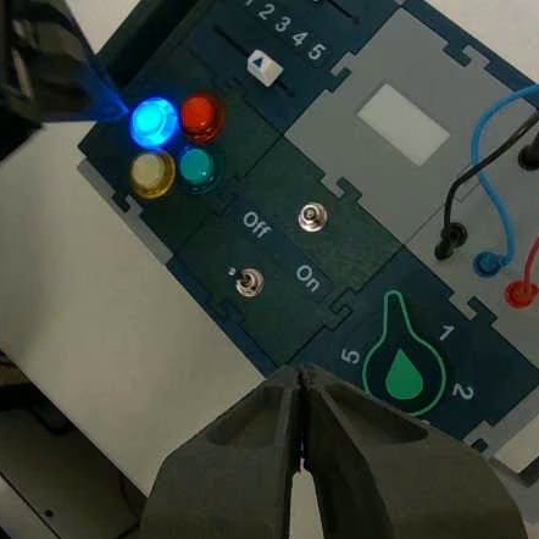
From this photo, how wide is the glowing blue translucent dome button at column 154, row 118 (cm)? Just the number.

3.0

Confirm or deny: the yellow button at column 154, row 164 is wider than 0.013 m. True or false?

true

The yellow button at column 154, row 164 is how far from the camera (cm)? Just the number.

32.7

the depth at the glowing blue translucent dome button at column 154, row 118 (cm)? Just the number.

32.9

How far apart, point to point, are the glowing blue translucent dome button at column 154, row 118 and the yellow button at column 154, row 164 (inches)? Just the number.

1.2

